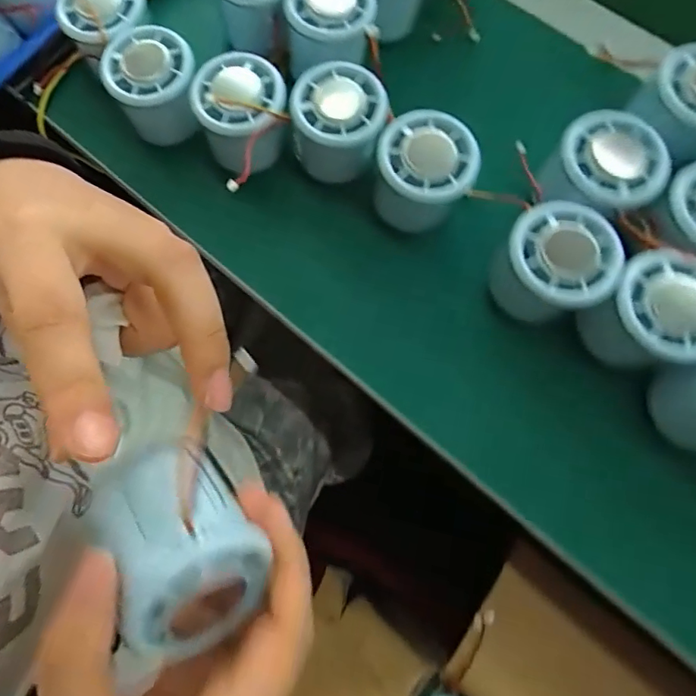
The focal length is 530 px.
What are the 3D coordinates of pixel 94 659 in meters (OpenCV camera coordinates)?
(-0.083, 0.099, 0.177)

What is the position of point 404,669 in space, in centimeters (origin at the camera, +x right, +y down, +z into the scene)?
(3.5, 21.6, 40.3)

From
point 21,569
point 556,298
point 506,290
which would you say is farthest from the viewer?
point 506,290

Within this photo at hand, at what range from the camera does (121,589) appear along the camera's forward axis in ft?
0.605

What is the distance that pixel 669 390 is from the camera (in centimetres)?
31.8

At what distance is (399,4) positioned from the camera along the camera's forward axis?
0.336m

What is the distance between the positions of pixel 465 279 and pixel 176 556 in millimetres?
245

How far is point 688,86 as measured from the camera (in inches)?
12.78

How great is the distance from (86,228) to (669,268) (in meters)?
0.290

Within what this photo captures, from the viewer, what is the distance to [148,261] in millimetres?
157

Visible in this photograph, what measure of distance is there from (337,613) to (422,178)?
0.336 metres

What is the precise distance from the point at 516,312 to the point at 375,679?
0.891 feet

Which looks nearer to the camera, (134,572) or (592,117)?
(134,572)

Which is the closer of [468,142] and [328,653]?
[468,142]

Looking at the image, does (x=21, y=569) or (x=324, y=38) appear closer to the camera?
(x=21, y=569)

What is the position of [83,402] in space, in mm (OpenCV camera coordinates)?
(-71, 14, 138)

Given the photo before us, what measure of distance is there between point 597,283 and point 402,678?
294 millimetres

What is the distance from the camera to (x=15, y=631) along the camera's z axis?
0.210 m

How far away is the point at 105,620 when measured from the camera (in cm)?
18.0

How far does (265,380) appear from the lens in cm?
50.2

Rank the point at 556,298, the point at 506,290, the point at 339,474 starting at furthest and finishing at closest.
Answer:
1. the point at 339,474
2. the point at 506,290
3. the point at 556,298

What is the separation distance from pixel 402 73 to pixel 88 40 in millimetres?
232

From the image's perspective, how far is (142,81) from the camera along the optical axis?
0.300 metres
